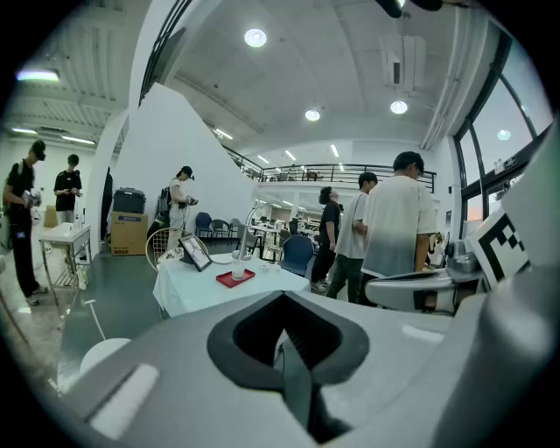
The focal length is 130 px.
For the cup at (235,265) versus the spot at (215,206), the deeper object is the spot at (215,206).
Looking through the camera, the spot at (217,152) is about 3.04 m away.
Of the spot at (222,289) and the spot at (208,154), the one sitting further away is the spot at (208,154).
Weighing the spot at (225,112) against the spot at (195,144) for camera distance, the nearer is the spot at (195,144).
